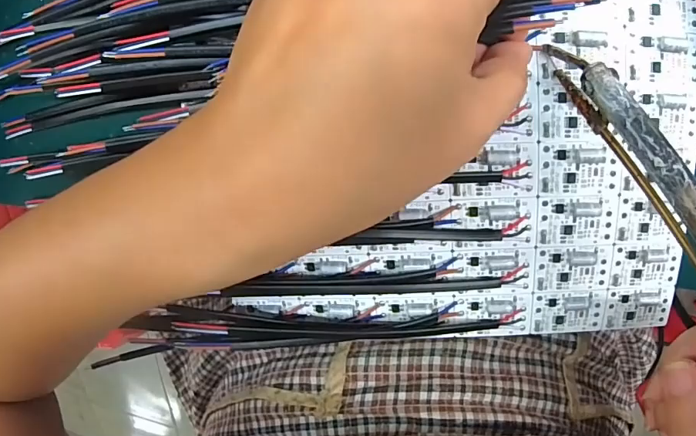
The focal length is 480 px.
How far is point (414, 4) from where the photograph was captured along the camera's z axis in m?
0.100

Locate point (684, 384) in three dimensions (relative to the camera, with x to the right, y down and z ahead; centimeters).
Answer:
(13.1, 6.4, 14.3)

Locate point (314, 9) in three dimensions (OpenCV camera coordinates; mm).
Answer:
(-9, -52, 111)

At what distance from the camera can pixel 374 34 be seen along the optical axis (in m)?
0.104

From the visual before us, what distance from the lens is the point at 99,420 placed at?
172.0cm

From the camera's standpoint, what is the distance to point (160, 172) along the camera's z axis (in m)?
0.130

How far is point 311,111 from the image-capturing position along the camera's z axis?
11.3 cm

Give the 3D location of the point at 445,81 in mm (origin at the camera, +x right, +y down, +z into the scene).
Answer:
(23, -33, 111)

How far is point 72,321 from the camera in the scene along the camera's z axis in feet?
0.439

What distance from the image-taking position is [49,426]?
0.185 m

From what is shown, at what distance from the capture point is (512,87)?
5.74 inches

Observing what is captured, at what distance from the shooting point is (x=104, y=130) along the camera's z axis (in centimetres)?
22.8
